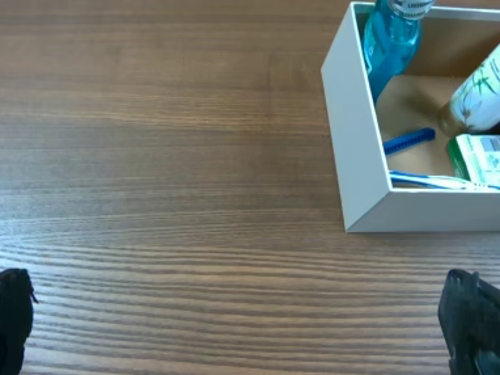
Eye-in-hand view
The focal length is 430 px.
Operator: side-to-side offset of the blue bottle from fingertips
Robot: right 5 inches
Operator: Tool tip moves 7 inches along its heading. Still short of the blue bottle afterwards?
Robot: yes
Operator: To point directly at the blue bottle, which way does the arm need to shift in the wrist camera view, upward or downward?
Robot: up
